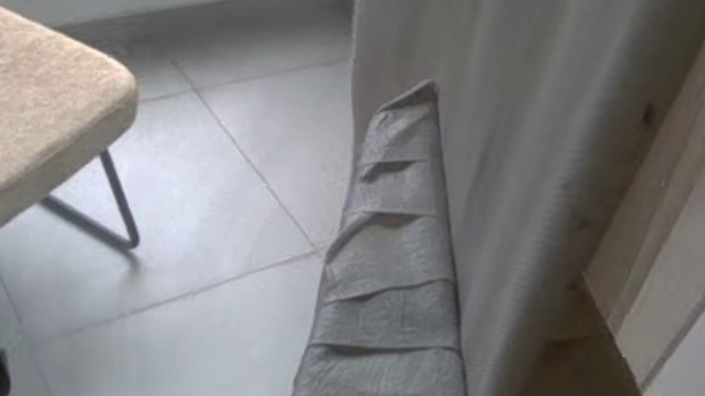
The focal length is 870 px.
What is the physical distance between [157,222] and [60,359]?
35.4cm

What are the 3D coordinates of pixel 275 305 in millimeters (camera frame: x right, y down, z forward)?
(-140, 198, 1634)

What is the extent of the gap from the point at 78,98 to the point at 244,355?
52.7 centimetres

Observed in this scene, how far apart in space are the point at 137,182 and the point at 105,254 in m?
0.20

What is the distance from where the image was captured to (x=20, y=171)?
1255mm

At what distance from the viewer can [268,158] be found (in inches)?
75.62

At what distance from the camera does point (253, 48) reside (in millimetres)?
2193

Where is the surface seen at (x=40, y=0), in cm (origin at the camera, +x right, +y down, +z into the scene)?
(-72.0, -46.0, 200.5)

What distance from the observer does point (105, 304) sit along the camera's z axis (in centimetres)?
158.3

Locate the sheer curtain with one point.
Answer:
(564, 8)

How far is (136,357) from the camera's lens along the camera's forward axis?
4.948ft

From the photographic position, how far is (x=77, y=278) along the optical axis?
1.61m

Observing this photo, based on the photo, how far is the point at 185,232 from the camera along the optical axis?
1736 mm

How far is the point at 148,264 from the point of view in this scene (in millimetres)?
1664
